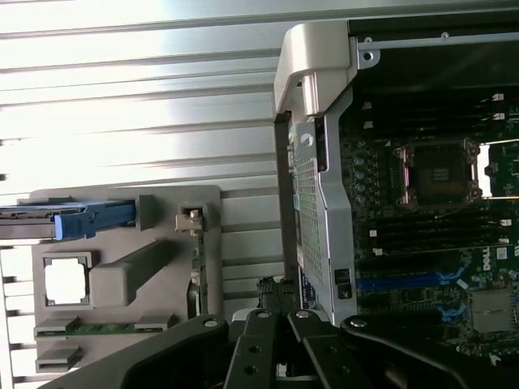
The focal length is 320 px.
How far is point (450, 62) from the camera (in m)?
0.252
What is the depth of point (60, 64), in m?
0.367
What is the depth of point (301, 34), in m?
0.201
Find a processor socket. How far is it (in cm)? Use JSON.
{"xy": [439, 169], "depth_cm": 35.2}
